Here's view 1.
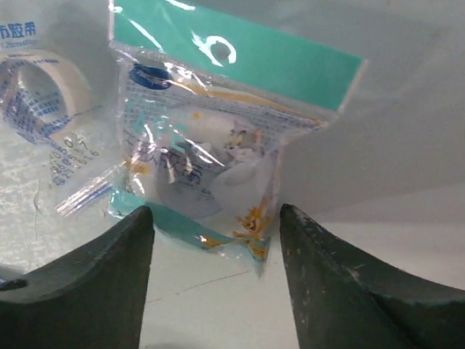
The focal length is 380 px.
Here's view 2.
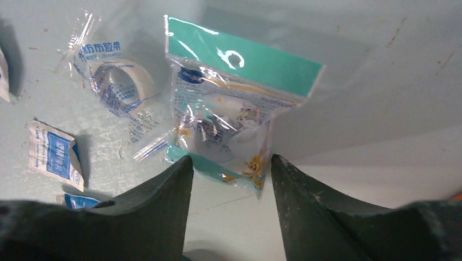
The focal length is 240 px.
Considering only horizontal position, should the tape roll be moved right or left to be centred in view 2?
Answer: right
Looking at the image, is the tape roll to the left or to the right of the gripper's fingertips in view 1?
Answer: left
